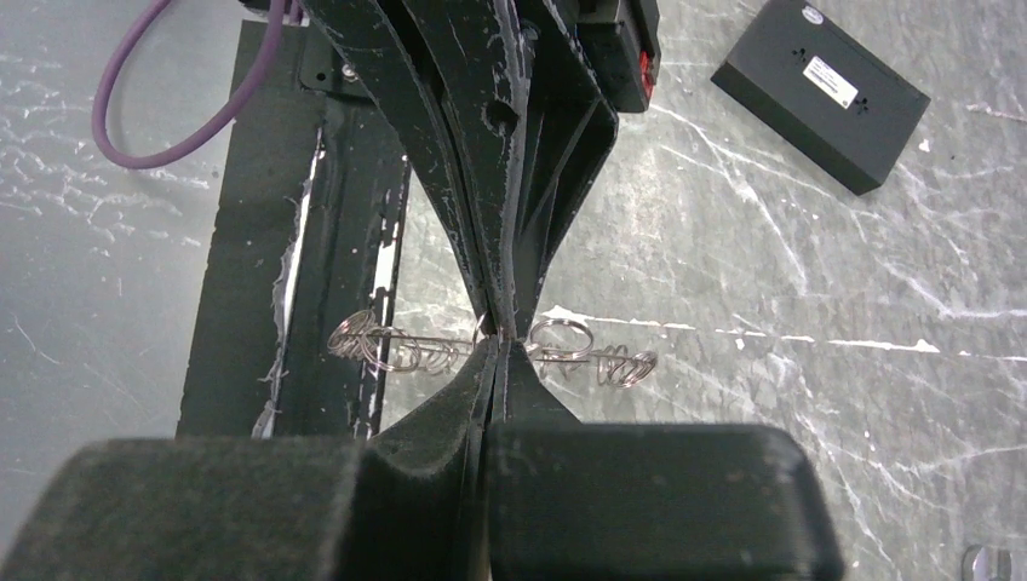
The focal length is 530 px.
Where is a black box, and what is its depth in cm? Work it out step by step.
Position in the image: (801, 73)
Edge pixels: (746, 31), (900, 152)
Span in the image = sqrt((900 - 746)^2 + (152 - 31)^2) = 196 px
Physical span ≈ 15.8 cm
Distance from the camera = focal length * physical span / span in the image = 530 * 15.8 / 196 = 42.7 cm
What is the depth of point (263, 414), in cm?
32.6
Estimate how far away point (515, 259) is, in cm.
15.3
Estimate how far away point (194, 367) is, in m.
0.325
